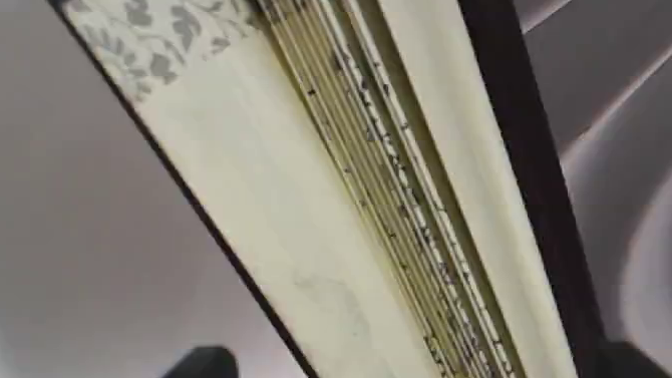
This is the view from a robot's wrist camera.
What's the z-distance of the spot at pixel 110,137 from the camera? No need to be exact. 323mm
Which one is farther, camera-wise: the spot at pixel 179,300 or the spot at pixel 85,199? the spot at pixel 179,300
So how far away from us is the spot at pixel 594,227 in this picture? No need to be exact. 1719mm
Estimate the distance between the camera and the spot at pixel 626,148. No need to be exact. 1555mm
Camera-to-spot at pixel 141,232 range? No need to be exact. 333mm
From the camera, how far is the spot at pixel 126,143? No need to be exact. 333mm
